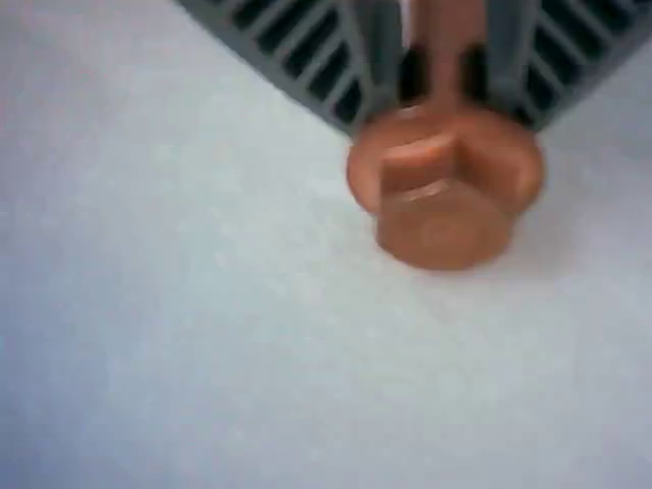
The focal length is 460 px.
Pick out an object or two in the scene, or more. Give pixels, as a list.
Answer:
- copper bolt [443,187]

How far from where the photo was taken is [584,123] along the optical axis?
0.114m
